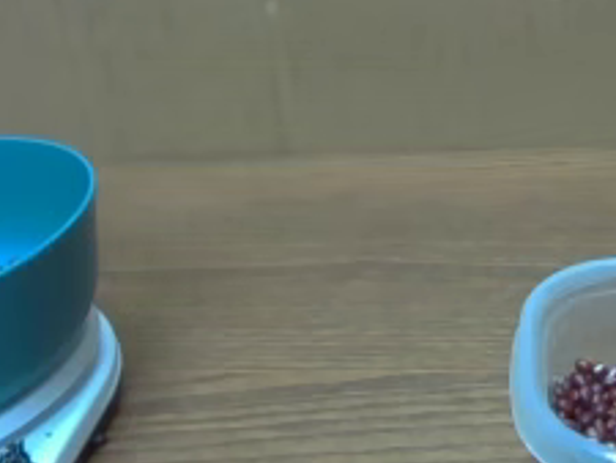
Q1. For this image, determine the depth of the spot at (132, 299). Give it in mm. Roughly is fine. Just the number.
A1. 516

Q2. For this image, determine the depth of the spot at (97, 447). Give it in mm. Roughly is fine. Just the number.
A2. 413

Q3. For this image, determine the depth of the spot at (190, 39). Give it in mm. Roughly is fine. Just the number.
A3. 644

